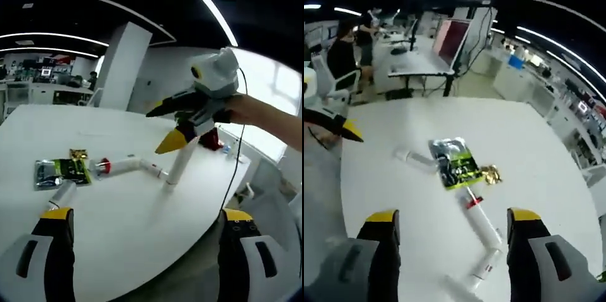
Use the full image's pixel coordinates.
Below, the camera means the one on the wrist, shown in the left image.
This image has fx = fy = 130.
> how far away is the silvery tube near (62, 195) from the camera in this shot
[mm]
219 mm.
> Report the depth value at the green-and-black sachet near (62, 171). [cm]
30.6 cm.
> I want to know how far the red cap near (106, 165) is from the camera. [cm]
36.4 cm.
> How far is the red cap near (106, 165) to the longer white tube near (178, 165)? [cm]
20.1 cm.
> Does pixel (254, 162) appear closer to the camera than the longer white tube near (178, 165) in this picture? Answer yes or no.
No.
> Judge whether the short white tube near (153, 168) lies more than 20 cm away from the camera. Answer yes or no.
Yes.
